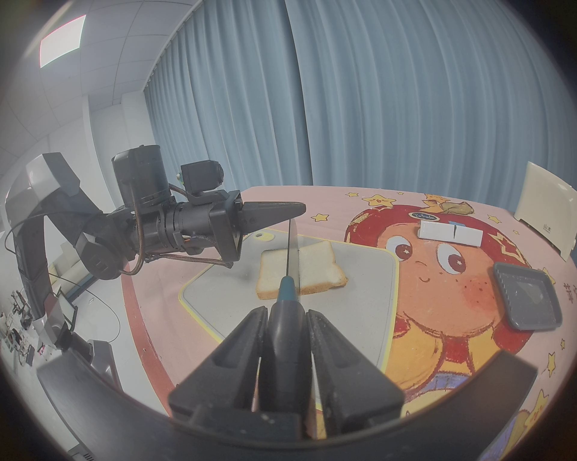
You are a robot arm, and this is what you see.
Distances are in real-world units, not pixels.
Input: Judging from the image, how far is point (286, 183) from point (212, 146)?
Output: 38.6 inches.
Input: Judging from the image, how far is point (322, 265) from point (259, 176)?
Output: 50.3 inches.
Input: Judging from the image, how far is point (202, 284) from point (183, 208)?
Output: 4.6 inches.
Input: quick q: point (286, 183) farther from cam than point (322, 265)? Answer yes or no.
Output: Yes.
Input: How far away does point (260, 254) sit from the point where this was shot?
Output: 9.5 inches.
Input: What's the camera's distance to point (183, 208)?
Output: 5.6 inches.
Input: Please report the distance between the lens and point (202, 284).
Output: 7.9 inches.
Input: how far away is point (259, 176) from the camera in this shot
Output: 51.7 inches.
